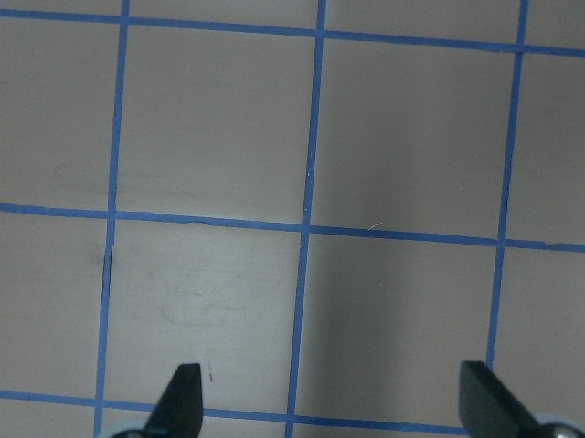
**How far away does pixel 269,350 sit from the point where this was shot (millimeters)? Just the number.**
527

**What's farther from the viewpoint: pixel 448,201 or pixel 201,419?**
pixel 448,201

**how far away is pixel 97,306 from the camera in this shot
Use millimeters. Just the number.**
528

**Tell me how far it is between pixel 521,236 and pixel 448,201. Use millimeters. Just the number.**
100

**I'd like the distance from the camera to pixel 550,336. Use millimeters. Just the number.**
524

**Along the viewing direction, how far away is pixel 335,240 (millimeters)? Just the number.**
524

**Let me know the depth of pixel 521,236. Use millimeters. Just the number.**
522

